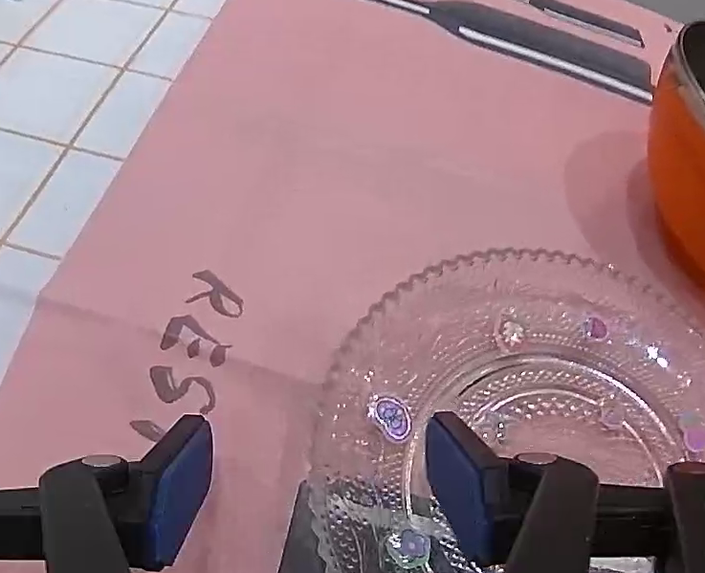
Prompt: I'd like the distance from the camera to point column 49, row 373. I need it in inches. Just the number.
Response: 6.9

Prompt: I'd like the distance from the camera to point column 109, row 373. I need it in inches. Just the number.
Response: 7.1

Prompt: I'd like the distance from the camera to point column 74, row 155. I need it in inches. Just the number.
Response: 8.8

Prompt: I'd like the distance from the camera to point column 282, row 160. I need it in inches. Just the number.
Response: 9.5

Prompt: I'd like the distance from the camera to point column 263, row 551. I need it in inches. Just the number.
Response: 6.3

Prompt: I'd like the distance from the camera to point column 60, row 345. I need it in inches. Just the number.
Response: 7.1

